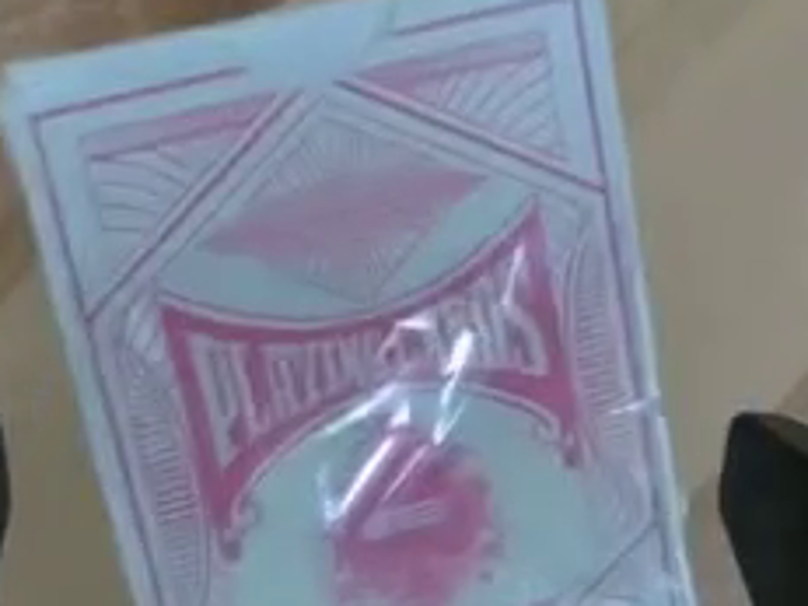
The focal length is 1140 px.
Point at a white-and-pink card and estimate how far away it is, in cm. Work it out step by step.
Location: (327, 176)
Endpoints: (96, 460), (649, 349)
Span in pixels = sqrt((649 - 96)^2 + (460 - 349)^2) = 564 px
Actual span ≈ 6.4 cm
Distance = focal length * actual span / span in pixels = 1140 * 6.4 / 564 = 12.9 cm
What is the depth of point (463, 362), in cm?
12.6
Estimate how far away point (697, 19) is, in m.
0.15
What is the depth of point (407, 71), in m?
0.12
